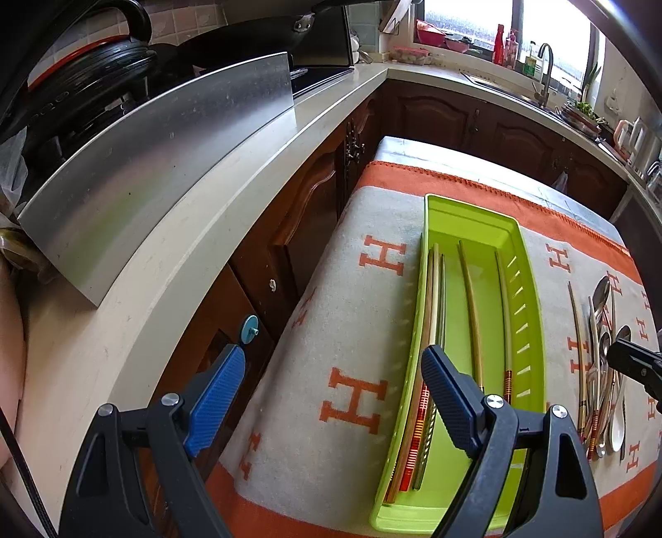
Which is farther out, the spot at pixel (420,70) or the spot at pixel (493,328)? the spot at pixel (420,70)
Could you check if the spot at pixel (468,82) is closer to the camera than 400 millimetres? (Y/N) N
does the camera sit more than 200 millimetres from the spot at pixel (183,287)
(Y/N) N
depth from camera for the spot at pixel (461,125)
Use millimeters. 668 millimetres
